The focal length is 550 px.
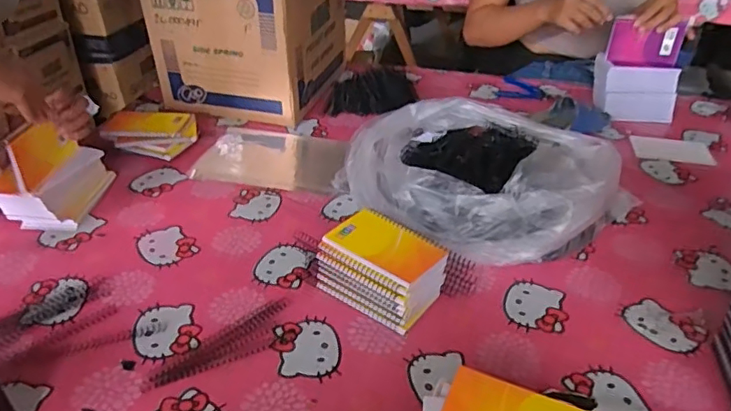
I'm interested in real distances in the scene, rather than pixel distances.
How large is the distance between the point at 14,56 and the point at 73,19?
334 millimetres

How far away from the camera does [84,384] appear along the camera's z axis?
56.7 centimetres

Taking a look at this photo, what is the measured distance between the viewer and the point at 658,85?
1072mm

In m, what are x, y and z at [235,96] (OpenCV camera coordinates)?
(-0.253, -0.212, 1.072)

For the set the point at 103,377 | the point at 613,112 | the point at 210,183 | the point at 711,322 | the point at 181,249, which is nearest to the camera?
the point at 103,377

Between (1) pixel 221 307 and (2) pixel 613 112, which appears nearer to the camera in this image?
(1) pixel 221 307

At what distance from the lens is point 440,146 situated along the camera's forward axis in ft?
2.754

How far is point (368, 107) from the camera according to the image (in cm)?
110.8

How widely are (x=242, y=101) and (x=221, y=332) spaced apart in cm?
56.3

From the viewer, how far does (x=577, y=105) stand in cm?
104.7

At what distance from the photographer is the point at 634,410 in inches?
21.79

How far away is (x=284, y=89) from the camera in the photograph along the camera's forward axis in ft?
3.349

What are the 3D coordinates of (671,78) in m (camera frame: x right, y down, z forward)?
(0.593, -0.246, 1.065)

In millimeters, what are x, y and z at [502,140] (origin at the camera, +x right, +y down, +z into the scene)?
(205, -98, 823)

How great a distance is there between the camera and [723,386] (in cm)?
57.8

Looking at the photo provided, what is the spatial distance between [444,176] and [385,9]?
1739 mm

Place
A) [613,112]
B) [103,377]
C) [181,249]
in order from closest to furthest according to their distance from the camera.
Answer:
1. [103,377]
2. [181,249]
3. [613,112]

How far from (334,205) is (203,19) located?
447 millimetres

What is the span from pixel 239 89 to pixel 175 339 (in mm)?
573

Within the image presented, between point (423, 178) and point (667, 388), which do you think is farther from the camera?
point (423, 178)

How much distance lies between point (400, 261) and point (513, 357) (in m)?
0.163

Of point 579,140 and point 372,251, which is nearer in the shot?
point 372,251

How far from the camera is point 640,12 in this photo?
1070 millimetres
